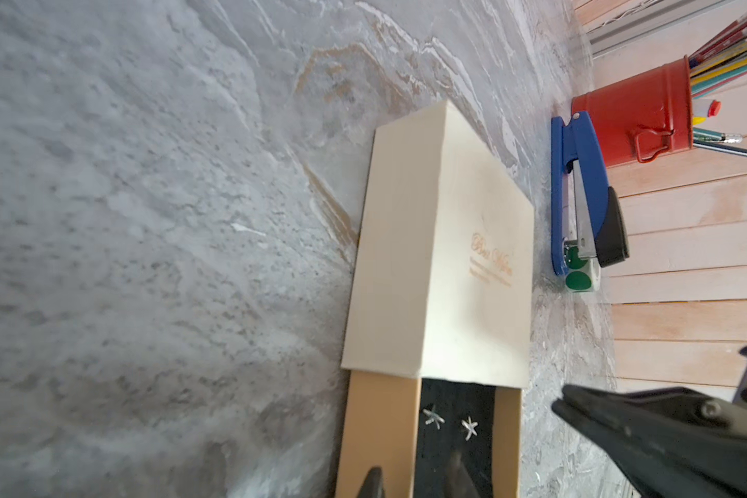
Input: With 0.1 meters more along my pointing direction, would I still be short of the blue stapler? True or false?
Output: true
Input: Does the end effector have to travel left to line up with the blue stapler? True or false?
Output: false
